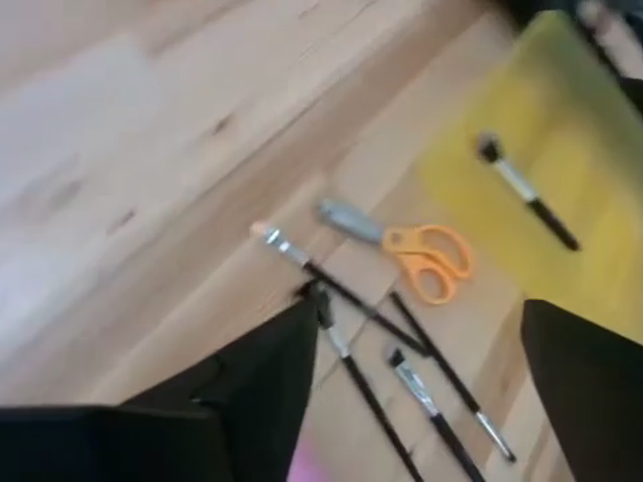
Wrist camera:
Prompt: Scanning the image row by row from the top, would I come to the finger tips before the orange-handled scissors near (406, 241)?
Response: Nope

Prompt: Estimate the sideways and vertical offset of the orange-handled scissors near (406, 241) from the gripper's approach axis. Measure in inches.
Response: 0.1 inches right, 1.8 inches down

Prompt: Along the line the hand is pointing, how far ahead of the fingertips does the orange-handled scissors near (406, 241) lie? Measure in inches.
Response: 7.4 inches

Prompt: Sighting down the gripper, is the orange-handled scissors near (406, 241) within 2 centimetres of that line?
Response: Nope

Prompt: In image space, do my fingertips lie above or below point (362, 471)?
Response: Above

